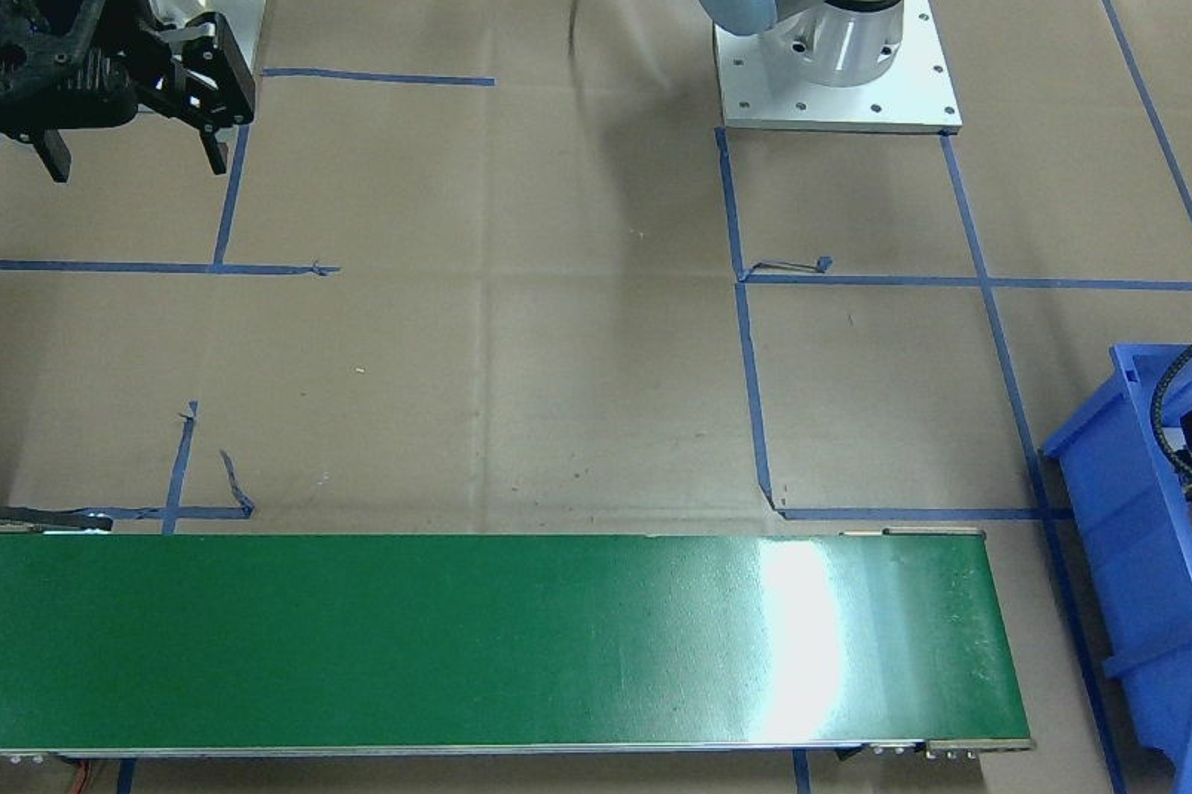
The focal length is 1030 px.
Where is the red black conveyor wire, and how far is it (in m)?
(82, 769), 0.732 m
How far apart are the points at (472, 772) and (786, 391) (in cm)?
42.1
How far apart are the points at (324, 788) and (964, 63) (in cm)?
97.7
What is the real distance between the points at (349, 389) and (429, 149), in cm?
27.7
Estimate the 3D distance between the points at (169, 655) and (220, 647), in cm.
3.4
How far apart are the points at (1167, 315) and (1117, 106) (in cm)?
26.9
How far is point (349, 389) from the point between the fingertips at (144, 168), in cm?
32.4
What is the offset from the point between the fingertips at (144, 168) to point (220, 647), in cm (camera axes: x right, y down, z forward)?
1.2, 31.7, 10.2
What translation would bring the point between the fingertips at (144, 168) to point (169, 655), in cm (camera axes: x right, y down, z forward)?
-2.1, 32.1, 9.5
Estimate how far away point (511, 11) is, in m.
1.146
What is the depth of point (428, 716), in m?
0.706
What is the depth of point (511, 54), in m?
1.111
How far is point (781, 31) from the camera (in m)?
1.090
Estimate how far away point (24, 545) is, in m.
0.750
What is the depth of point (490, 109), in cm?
107.8
